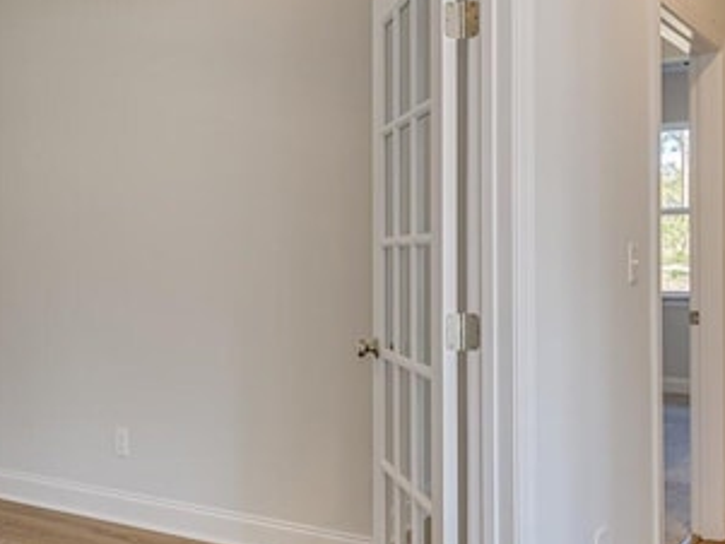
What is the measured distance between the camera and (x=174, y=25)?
13.0ft

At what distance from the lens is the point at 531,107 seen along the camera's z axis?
214cm

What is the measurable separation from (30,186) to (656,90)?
3006 millimetres

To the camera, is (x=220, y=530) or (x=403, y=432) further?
(x=220, y=530)

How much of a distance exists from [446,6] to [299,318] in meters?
1.73

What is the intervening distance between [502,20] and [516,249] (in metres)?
0.53

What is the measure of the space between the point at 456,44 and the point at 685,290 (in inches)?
239

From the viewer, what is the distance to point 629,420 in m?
2.83

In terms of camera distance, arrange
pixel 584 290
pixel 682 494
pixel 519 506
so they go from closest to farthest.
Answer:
1. pixel 519 506
2. pixel 584 290
3. pixel 682 494

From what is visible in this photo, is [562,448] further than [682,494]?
No

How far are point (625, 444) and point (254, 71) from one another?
6.72 feet

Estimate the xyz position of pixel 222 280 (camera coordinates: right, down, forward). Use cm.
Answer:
(-56, 3, 383)

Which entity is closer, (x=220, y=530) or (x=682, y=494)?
(x=220, y=530)

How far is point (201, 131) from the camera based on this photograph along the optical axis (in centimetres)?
389

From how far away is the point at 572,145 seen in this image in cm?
239

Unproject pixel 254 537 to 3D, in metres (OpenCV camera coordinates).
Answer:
(-0.42, 1.06, 3.75)

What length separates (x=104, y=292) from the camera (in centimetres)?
426

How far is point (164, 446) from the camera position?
13.3ft

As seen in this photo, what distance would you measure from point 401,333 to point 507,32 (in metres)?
0.91

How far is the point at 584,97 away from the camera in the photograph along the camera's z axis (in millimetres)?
2470

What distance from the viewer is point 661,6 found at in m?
3.03

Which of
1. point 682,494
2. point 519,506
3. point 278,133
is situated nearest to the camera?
point 519,506

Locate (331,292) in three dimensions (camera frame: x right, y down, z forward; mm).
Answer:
(-112, 76, 3508)
